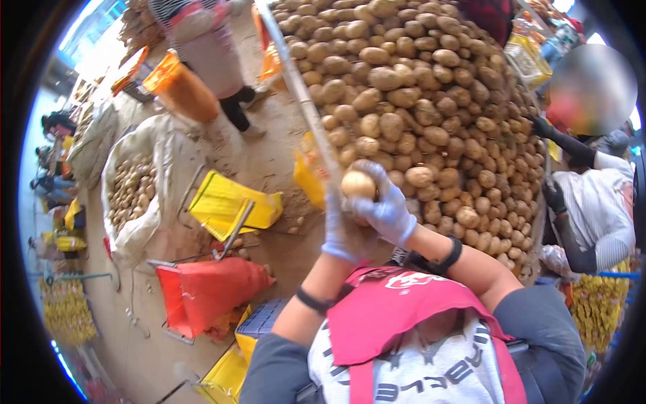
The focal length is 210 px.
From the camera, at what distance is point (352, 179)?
11.64 inches

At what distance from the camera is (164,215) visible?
83.0 cm

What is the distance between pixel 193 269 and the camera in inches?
27.26

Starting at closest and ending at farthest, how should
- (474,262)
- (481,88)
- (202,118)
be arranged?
(474,262)
(481,88)
(202,118)

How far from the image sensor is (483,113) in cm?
46.0

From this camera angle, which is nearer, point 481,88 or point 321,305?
point 321,305

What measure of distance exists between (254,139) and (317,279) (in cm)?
136.2

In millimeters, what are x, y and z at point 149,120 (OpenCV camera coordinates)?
(-1343, -583, 941)

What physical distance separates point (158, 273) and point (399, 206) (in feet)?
3.21

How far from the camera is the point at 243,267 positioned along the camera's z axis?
1082 mm

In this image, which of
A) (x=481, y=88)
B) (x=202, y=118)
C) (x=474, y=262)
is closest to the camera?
(x=474, y=262)

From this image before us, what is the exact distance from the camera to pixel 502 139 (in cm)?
49.4

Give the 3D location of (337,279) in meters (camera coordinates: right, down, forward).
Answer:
(0.004, 0.123, 0.312)

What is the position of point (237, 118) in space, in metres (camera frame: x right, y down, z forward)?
(-0.697, -0.589, 1.266)

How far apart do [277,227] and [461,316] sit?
1.29 metres

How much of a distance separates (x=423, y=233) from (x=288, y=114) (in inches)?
56.51

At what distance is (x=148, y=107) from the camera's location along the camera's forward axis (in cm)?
141.1

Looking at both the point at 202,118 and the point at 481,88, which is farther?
the point at 202,118

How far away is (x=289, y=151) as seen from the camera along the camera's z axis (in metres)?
1.45

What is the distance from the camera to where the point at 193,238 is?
107.6 cm

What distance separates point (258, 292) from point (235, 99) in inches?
51.86

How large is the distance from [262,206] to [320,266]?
792mm
